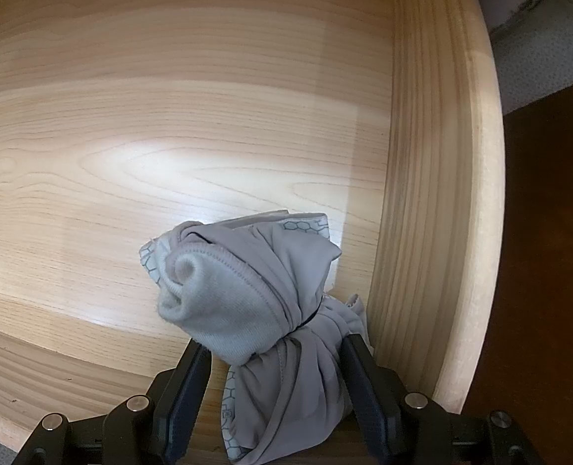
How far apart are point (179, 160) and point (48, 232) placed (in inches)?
3.19

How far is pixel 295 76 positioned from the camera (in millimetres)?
140

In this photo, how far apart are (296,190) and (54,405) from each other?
5.77 inches

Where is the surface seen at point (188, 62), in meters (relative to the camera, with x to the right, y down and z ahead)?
(-0.048, -0.087, 0.131)

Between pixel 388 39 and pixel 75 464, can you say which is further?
pixel 388 39

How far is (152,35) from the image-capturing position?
12.5 cm

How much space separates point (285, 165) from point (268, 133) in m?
0.02

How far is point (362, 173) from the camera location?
0.484 feet

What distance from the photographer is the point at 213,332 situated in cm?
8.6

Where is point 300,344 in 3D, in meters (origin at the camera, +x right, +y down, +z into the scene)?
(0.005, 0.036, 0.094)

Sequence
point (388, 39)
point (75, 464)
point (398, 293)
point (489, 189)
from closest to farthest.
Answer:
point (75, 464), point (489, 189), point (398, 293), point (388, 39)

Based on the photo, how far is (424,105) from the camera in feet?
0.38

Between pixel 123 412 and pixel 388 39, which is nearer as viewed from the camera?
pixel 123 412

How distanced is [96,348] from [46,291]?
0.04 meters

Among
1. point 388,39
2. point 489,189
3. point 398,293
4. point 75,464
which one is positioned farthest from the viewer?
point 388,39

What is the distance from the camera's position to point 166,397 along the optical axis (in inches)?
2.64

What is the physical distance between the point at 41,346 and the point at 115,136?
12.3cm

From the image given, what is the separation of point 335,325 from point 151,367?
97 mm

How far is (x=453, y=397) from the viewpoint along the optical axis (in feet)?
0.25

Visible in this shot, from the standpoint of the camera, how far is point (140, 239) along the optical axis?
13.4cm

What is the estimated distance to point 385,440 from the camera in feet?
0.19

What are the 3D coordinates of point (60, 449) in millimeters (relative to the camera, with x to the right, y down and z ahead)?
(-51, 47, 41)

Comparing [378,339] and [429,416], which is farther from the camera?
[378,339]
